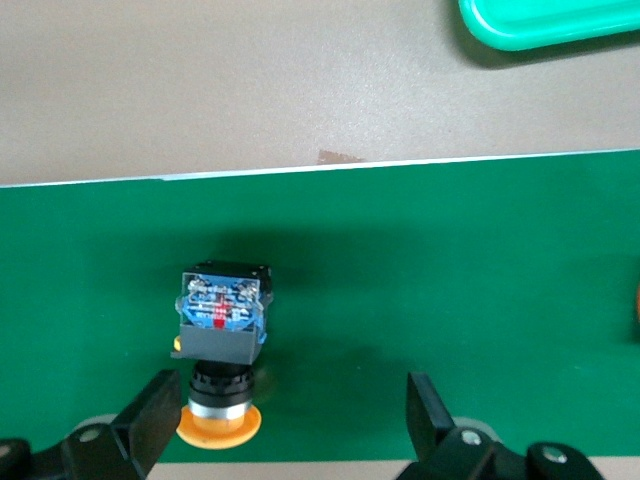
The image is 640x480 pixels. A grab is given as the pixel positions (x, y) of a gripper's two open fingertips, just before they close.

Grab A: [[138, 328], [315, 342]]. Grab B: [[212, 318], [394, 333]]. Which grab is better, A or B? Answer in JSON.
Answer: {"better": "A", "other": "finger_hits_object"}

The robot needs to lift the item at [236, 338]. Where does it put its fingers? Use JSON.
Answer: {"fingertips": [[162, 331], [290, 346]]}

